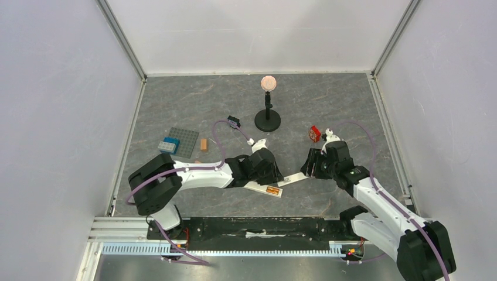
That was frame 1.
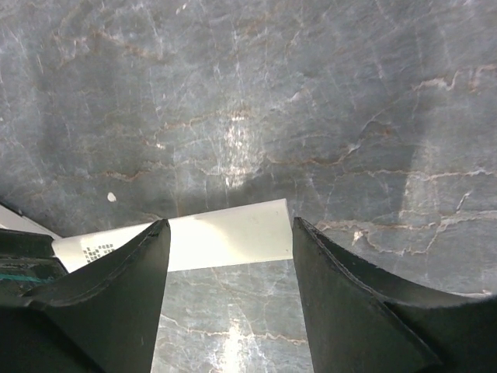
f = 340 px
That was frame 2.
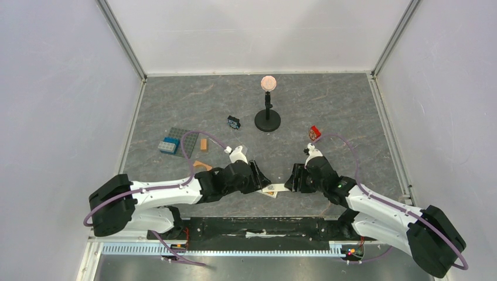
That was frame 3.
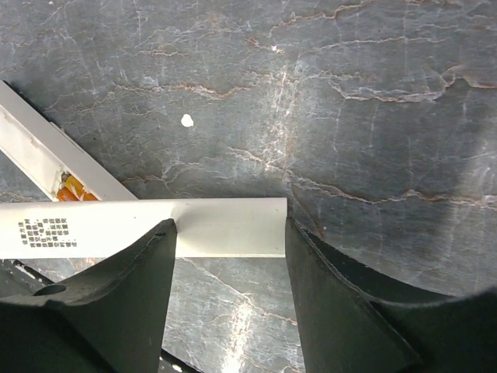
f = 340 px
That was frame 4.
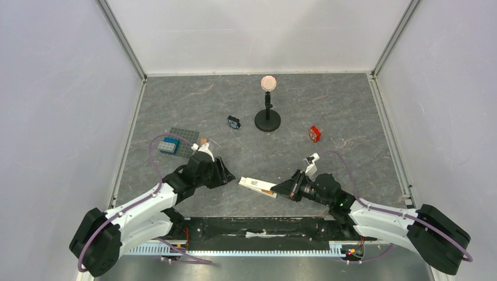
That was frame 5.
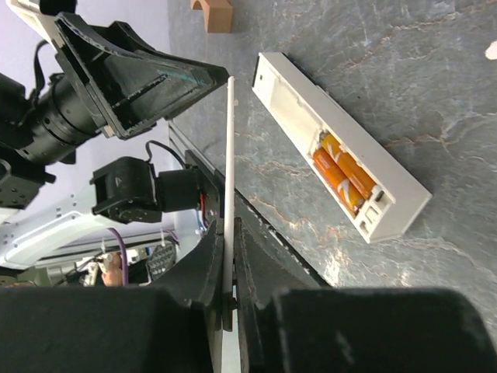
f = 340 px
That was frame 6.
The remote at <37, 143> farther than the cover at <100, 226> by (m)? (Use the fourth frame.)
0.033
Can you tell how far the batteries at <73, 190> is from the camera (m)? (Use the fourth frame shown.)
0.181
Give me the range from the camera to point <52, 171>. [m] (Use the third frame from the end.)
0.185
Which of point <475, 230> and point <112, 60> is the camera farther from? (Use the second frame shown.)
point <112, 60>
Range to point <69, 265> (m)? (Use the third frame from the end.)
0.240
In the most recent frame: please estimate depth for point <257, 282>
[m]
0.079
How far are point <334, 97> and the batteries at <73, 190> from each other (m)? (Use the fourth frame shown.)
0.144
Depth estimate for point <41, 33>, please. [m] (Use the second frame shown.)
0.214
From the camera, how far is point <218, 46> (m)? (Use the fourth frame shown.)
0.149
